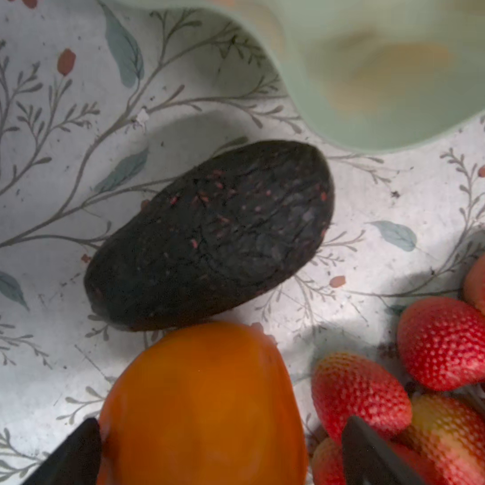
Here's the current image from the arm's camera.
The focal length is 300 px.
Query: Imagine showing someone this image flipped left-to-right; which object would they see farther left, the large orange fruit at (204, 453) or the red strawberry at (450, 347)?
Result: the red strawberry
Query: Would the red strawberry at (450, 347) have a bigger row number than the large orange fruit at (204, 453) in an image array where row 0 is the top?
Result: no
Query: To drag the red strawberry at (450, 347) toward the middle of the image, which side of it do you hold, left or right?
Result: left
